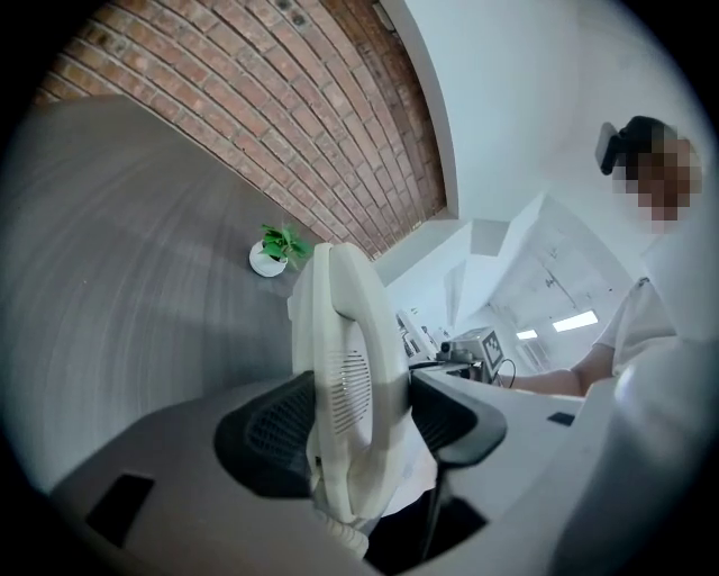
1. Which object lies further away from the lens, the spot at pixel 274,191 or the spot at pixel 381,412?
the spot at pixel 274,191
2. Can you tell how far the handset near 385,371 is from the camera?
81mm
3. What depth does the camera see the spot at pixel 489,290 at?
3096mm
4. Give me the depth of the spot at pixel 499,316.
4630mm
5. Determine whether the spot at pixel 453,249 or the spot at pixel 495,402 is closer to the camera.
the spot at pixel 495,402
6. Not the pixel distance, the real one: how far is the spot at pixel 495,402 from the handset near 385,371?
51mm
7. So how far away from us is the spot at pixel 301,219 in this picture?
637mm
